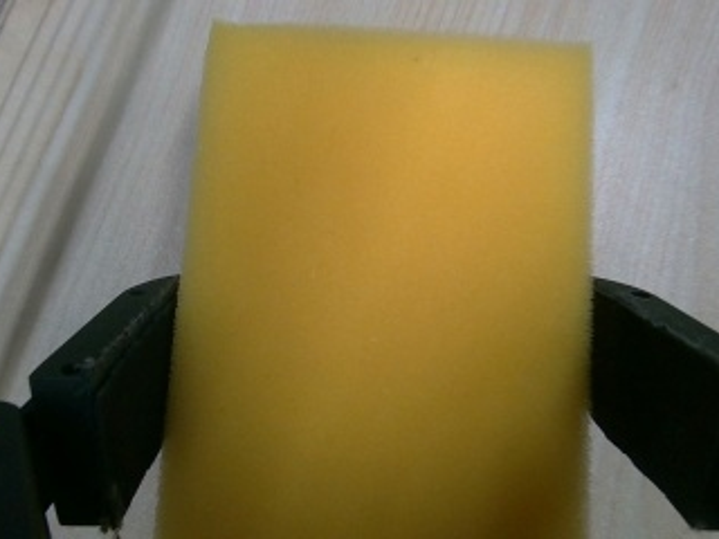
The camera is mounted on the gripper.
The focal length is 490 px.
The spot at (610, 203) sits twelve centimetres from the camera.
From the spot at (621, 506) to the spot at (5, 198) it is sixteen centimetres.
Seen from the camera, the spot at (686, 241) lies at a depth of twelve centimetres.
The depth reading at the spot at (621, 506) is eleven centimetres.
